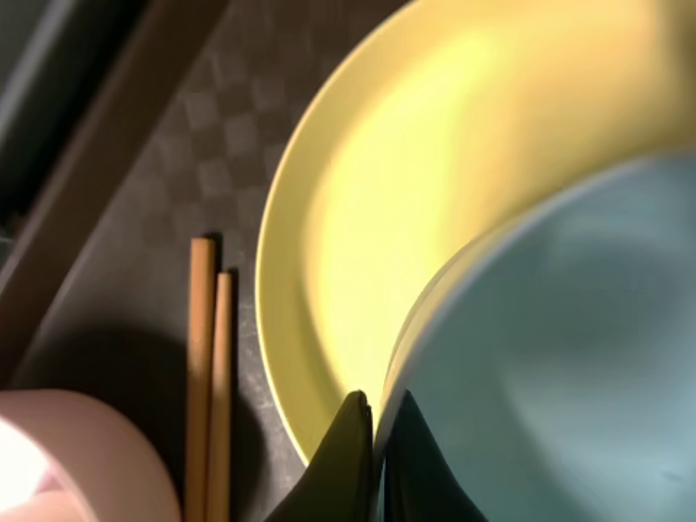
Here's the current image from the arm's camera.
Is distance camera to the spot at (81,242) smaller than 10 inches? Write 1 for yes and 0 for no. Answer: 1
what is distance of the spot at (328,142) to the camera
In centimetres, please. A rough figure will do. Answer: 14
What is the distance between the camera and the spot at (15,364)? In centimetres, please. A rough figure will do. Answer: 19
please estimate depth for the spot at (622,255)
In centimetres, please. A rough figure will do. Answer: 13
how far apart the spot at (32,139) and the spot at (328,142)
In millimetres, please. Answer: 102
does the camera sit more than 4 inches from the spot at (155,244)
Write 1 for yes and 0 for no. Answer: 1
